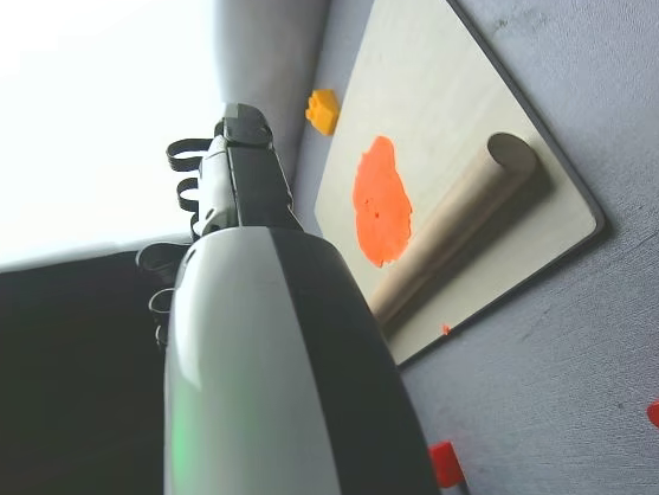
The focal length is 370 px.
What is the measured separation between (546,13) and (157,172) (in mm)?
450

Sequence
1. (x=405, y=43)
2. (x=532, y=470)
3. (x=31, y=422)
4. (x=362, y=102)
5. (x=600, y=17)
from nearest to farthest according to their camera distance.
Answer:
(x=600, y=17) → (x=532, y=470) → (x=405, y=43) → (x=362, y=102) → (x=31, y=422)

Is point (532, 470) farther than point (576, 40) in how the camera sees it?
Yes

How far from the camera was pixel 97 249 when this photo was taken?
582 millimetres

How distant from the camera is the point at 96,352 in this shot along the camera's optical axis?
23.66 inches

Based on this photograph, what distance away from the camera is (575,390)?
18.3 centimetres

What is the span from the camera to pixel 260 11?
365 millimetres

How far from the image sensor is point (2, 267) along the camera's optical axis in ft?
1.821

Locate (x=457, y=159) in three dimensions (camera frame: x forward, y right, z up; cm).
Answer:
(23.7, 8.0, 5.4)

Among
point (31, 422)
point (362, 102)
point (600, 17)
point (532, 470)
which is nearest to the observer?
point (600, 17)

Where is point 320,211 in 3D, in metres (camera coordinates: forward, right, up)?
(0.471, -0.012, 0.044)

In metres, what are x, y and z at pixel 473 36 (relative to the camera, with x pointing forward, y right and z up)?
(0.213, 0.079, 0.116)

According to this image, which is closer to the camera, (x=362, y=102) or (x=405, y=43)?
(x=405, y=43)

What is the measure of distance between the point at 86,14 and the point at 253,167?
339mm

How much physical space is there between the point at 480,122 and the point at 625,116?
75 mm

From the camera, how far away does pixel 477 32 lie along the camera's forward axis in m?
0.212

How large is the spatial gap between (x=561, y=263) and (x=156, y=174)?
1.544 feet

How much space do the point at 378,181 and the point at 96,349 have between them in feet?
1.821

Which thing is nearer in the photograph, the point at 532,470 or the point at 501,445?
the point at 532,470

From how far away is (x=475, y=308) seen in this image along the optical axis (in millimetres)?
238

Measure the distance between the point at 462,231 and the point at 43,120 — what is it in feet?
1.424

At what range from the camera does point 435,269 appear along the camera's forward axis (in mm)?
258

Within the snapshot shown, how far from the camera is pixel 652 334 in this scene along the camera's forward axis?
0.482ft
